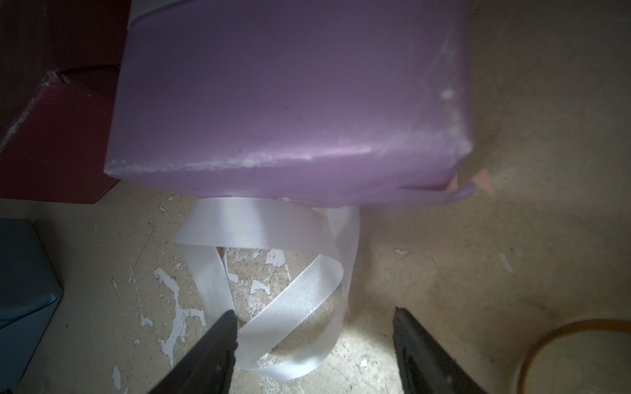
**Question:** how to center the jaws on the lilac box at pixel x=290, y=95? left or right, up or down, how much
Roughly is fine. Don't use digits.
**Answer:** one centimetre left, eight centimetres up

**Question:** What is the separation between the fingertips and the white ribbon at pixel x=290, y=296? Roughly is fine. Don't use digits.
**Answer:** four centimetres

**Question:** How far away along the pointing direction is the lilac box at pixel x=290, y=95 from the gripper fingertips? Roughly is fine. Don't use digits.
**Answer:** one centimetre

